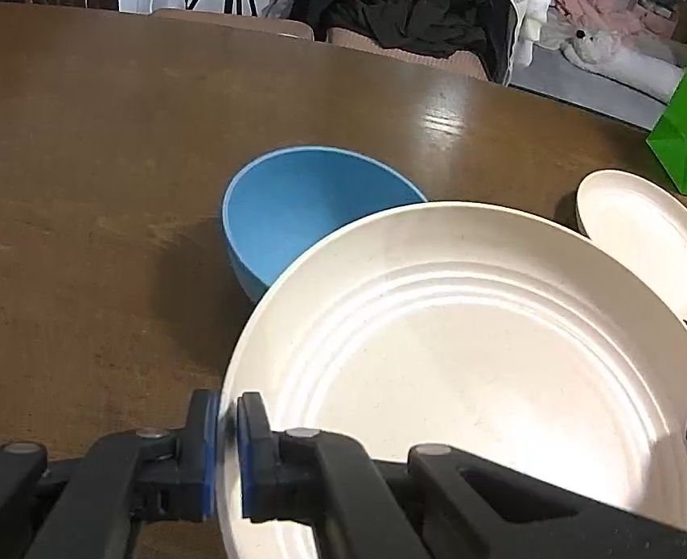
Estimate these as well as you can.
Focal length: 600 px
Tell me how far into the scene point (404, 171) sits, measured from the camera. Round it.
about 0.56 m
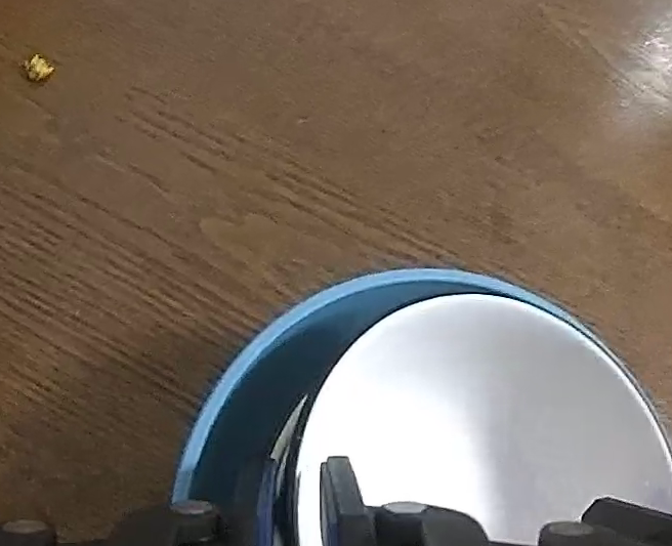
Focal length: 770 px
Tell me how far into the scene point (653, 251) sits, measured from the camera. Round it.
about 0.34 m
